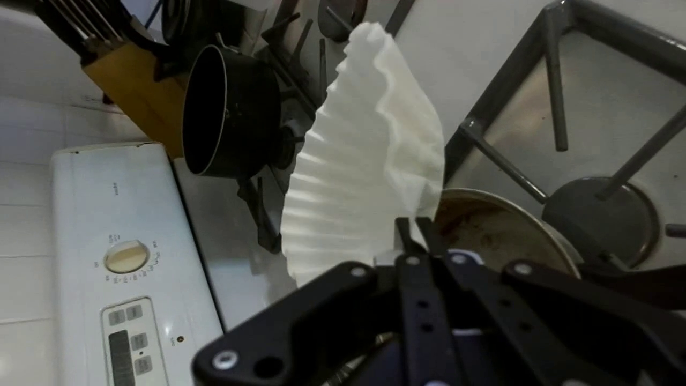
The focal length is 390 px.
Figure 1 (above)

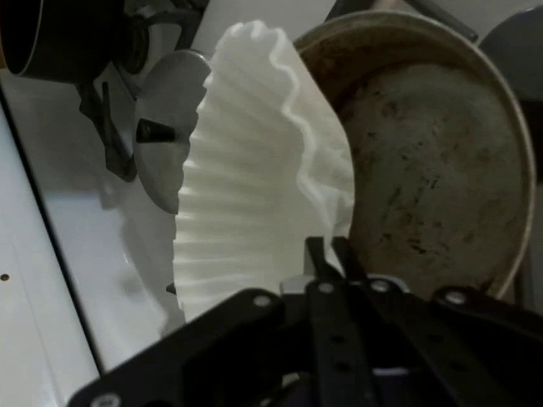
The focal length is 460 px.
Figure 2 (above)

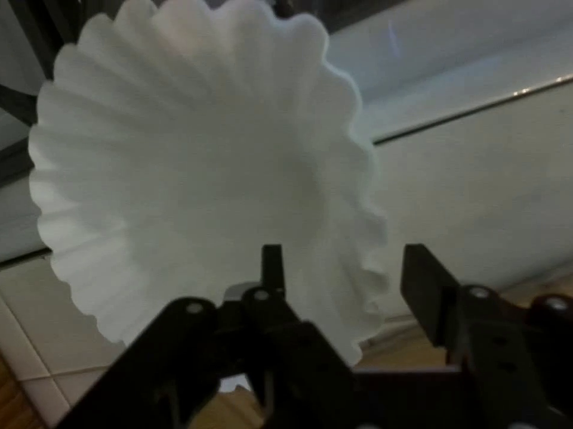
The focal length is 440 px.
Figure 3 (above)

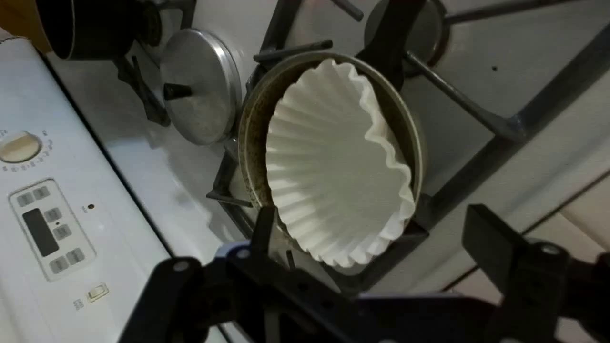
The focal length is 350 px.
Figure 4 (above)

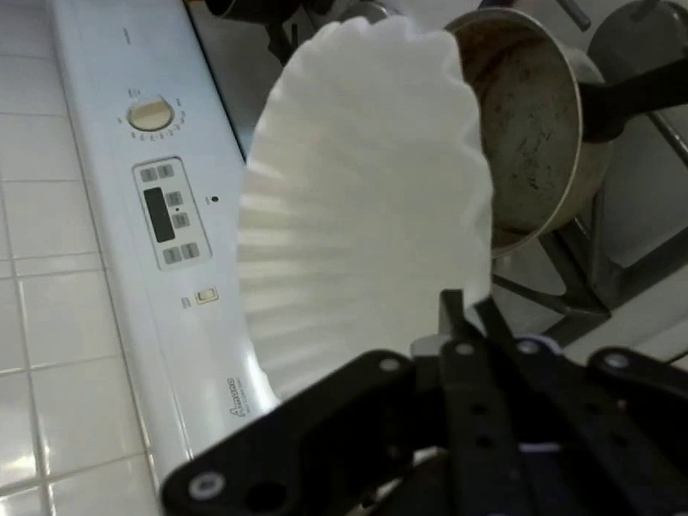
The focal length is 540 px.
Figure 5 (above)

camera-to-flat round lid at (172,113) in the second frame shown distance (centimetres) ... 44.1
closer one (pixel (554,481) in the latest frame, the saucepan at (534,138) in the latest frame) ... pixel (554,481) in the latest frame
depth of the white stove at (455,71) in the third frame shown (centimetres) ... 16.3
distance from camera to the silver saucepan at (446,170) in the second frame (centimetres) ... 24.4
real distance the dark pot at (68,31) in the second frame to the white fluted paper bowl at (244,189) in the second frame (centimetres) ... 34.6
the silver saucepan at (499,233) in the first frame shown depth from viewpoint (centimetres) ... 29.6
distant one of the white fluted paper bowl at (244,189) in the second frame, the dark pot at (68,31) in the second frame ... dark pot
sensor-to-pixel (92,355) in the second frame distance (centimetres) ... 43.4
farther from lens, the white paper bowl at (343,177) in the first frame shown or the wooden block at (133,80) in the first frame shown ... wooden block
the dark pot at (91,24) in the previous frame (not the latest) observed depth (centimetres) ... 46.4
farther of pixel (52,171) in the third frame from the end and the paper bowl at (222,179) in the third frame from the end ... paper bowl at (222,179) in the third frame from the end
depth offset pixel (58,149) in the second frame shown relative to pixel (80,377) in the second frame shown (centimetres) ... 21.0
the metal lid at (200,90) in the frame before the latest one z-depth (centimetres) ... 46.7
